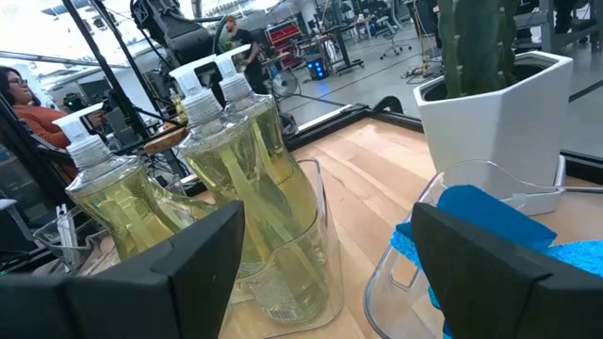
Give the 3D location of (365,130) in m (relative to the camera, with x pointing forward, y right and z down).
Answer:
(0.618, 0.128, -0.079)

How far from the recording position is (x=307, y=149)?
65.0 centimetres

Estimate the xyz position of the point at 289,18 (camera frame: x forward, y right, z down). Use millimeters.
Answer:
(4283, -161, -2117)

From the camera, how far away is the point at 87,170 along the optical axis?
0.252 metres

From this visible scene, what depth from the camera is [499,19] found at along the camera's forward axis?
0.260m

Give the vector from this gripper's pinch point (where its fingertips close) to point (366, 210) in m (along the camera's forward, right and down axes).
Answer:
(0.280, 0.071, 0.033)

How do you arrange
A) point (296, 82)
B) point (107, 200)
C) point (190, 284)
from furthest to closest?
point (296, 82)
point (107, 200)
point (190, 284)

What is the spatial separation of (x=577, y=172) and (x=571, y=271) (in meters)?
0.370

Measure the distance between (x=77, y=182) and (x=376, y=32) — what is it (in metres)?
4.950

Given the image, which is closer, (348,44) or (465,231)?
(465,231)

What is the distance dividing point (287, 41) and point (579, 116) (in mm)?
3519

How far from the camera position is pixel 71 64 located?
3615 mm

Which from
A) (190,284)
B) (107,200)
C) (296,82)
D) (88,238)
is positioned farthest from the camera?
(296,82)

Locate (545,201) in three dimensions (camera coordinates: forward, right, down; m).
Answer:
(0.293, 0.234, 0.030)

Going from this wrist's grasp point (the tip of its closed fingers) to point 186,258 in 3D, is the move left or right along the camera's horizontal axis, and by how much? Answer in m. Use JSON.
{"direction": "left", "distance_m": 0.035}

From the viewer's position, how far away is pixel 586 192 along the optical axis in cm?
29.0

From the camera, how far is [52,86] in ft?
11.623

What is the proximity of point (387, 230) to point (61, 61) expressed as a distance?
452.2cm

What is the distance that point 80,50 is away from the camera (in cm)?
364.5

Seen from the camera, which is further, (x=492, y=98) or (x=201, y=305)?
(x=492, y=98)

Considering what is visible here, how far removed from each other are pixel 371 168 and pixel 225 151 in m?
0.298

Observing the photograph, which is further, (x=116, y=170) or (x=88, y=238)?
(x=88, y=238)

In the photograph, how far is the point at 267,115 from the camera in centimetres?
26.1

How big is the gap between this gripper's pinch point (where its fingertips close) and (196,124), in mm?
159

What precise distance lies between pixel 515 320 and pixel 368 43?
502.3 cm

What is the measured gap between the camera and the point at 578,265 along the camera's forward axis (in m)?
0.198

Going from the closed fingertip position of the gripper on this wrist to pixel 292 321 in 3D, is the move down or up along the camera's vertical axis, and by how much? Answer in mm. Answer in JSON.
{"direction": "down", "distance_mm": 122}
